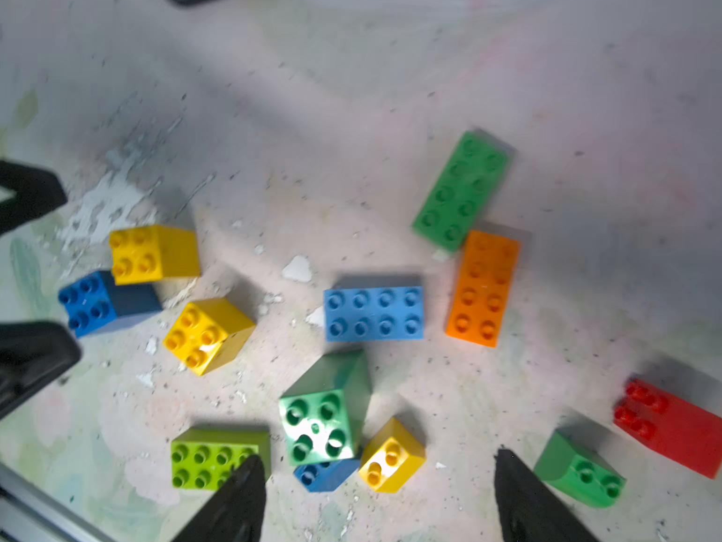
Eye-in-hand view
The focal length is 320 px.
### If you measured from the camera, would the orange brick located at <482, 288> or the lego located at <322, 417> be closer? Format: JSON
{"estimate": "lego"}

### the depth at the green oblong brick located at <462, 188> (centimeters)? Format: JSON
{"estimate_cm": 19.5}

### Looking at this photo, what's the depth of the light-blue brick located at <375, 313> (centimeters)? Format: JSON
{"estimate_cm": 20.4}

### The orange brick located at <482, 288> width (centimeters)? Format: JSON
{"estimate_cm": 3.3}

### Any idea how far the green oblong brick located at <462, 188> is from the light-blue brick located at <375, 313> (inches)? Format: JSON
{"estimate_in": 3.6}

